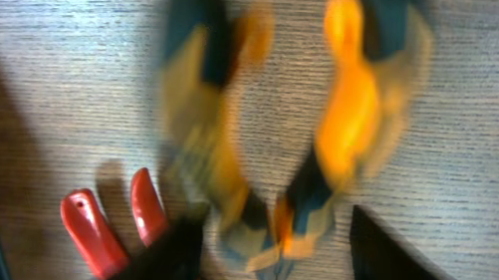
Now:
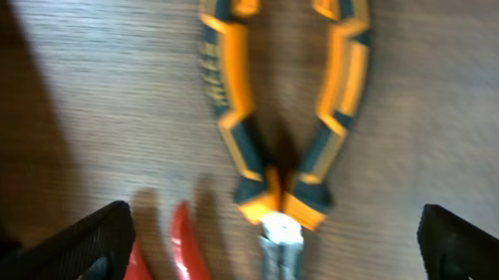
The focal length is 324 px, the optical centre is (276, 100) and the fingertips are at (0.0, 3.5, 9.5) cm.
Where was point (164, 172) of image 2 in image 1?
[123, 141]
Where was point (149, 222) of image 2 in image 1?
[114, 194]
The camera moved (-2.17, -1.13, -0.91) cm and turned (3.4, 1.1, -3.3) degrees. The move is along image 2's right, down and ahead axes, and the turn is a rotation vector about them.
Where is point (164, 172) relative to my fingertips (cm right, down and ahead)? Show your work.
Same point in image 1: (123, 141)
Lens distortion: small
Without the rotation = (123, 141) rotated by (-3.4, -1.1, 3.3) degrees = (111, 152)
Parallax in x = 111 − 164 = -53 px
Pixels from centre = 111 − 276 = -165 px
Depth = (focal length × move right − pixels from centre × move ahead) / parallax = (324 × (-2.17) − (-165) × (-0.91)) / (-53) = (-703.08 − 150.15) / (-53) = -853.23 / (-53) = 16.1 cm
Right of the camera = (x − centre x) × depth / focal length = (164 − 276) × 16.1 / 324 = -5.6 cm
Down from the camera = (y − centre y) × depth / focal length = (172 − 100) × 16.1 / 324 = 3.6 cm
Offset = (right, down, depth) − fingertips = (-5.6, 3.6, 16.1) − (0.0, 3.5, 9.5) = (-5.6, 0.1, 6.6) cm
Between the fingers? no
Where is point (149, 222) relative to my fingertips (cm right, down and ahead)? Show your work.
Same point in image 1: (114, 194)
Lens distortion: small
Without the rotation = (114, 194) rotated by (-3.4, -1.1, 3.3) degrees = (97, 206)
Parallax in x = 97 − 149 = -52 px
Pixels from centre = 97 − 276 = -179 px
Depth = (focal length × move right − pixels from centre × move ahead) / parallax = (324 × (-2.17) − (-179) × (-0.91)) / (-52) = (-703.08 − 162.89) / (-52) = -865.97 / (-52) = 16.7 cm
Right of the camera = (x − centre x) × depth / focal length = (149 − 276) × 16.7 / 324 = -6.5 cm
Down from the camera = (y − centre y) × depth / focal length = (222 − 100) × 16.7 / 324 = 6.3 cm
Offset = (right, down, depth) − fingertips = (-6.5, 6.3, 16.7) − (0.0, 3.5, 9.5) = (-6.5, 2.8, 7.2) cm
Between the fingers? no
